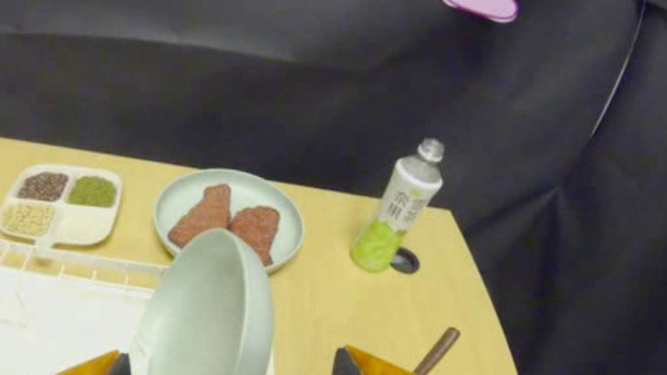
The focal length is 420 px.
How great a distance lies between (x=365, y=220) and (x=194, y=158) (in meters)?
0.333

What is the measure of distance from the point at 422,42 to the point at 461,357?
0.552 metres

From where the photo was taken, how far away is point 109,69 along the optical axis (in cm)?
58.9

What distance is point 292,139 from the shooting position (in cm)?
74.0

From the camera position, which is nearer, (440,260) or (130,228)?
(130,228)

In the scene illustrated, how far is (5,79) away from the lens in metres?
0.538

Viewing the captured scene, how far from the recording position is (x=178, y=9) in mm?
560

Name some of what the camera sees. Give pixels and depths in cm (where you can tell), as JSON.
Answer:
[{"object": "pale grey-green plate", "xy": [200, 354]}, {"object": "bottle", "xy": [399, 210], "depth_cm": 49.4}, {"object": "brown spoon handle", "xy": [437, 351], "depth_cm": 29.8}]

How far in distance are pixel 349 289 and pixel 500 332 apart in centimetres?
22.8

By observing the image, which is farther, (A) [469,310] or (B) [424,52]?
(B) [424,52]

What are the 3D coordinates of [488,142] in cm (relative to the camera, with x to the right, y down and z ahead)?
(32.1, -10.2, 80.4)

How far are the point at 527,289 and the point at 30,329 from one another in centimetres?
98.1

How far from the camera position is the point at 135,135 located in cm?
67.5

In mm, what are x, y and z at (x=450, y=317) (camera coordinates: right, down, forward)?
(162, 191, 512)

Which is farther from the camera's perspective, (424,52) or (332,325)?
(424,52)

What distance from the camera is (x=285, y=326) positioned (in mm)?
440

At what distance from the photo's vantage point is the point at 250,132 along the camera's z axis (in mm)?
718

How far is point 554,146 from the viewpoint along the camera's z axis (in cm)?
82.2
